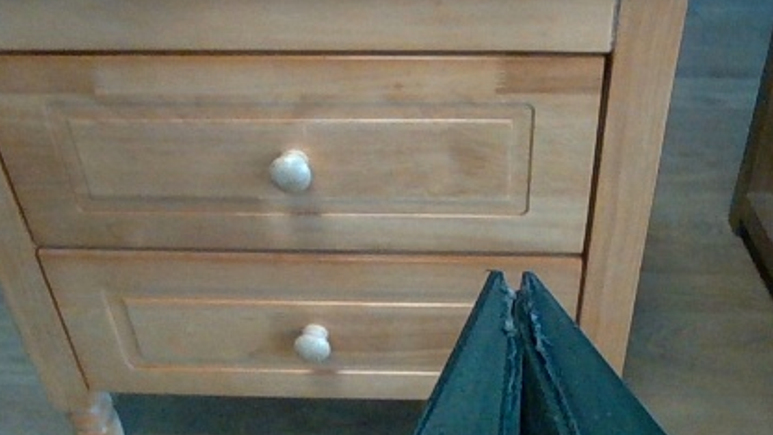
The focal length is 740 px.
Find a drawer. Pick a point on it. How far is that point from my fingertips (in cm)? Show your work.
Where the fingertips would meet: pixel (491, 290), depth ≈ 10.0 cm
Drawer: pixel (435, 153), depth ≈ 45.1 cm
Forward = object depth - fingertip depth = 45.1 - 10.0 = 35.1 cm
Right of the fingertips ≈ -0.7 cm
Down from the fingertips ≈ -0.5 cm
Straight-line distance = √(forward² + right² + down²) = √(35.1² + (-0.7)² + (-0.5)²) = 35.1 cm
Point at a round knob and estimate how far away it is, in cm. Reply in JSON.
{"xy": [311, 346], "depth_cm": 52.5}
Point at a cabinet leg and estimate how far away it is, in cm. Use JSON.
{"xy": [95, 422], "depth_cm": 61.2}
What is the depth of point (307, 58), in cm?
42.0
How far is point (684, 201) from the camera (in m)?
0.972
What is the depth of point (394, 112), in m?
0.437
